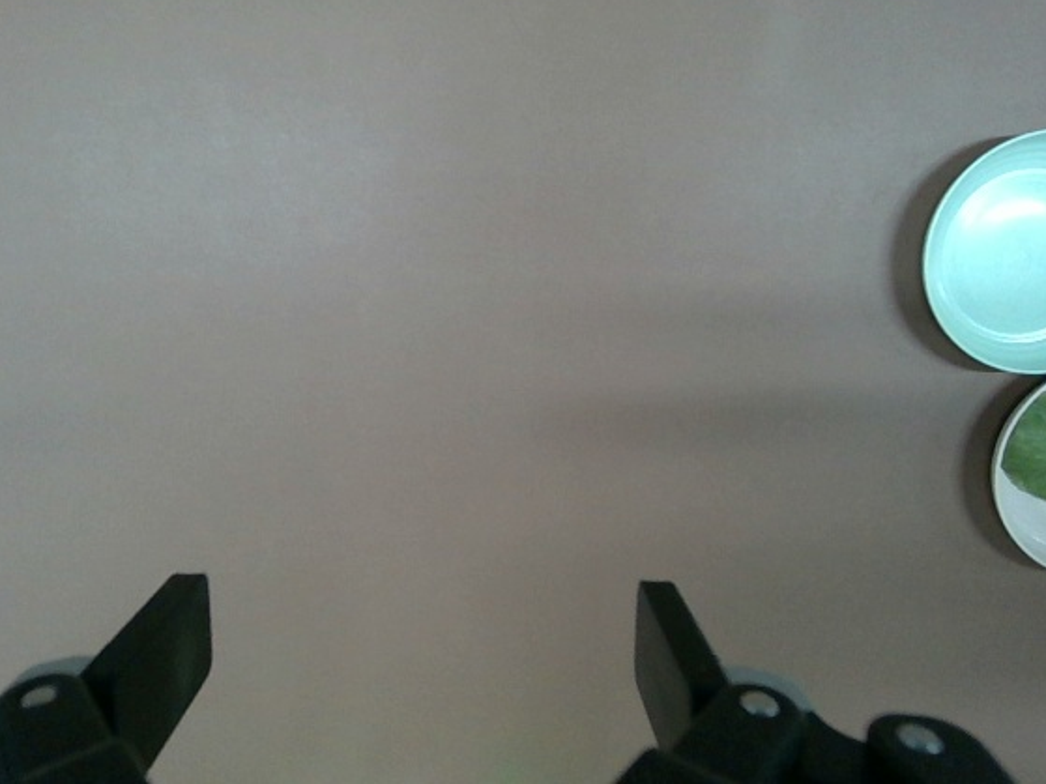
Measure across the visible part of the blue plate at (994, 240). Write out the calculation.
True size ≈ 17.5 cm
Edges: (992, 150), (992, 365)
Size in pixels = 365 - 150 = 215 px
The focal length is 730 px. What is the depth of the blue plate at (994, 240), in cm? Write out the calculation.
Depth = focal length · true size / size in pixels = 730 · 17.5 / 215 = 59.4 cm
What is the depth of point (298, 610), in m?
0.66
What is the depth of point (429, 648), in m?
0.67
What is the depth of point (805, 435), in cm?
63.3
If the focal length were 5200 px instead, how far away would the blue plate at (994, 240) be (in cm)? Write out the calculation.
Depth = focal length · true size / size in pixels = 5200 · 17.5 / 215 = 423.3 cm
